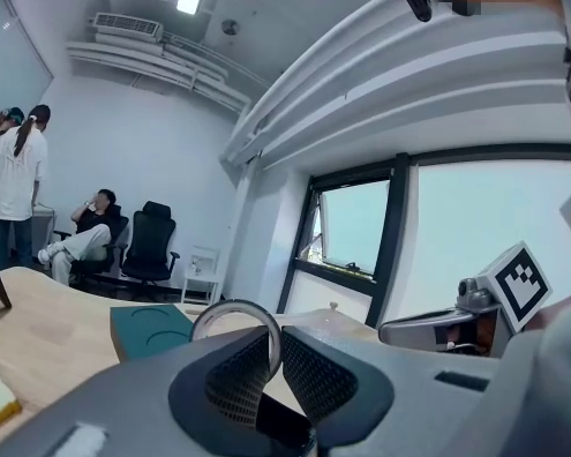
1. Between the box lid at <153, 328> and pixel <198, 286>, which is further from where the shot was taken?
Pixel <198, 286>
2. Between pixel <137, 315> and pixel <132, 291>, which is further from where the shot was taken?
Pixel <132, 291>
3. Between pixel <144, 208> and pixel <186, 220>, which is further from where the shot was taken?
Pixel <186, 220>
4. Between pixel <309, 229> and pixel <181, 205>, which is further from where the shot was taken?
Pixel <181, 205>
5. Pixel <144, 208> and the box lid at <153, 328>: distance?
Roughly 2.11 metres
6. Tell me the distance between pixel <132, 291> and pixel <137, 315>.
Roughly 2.14 metres
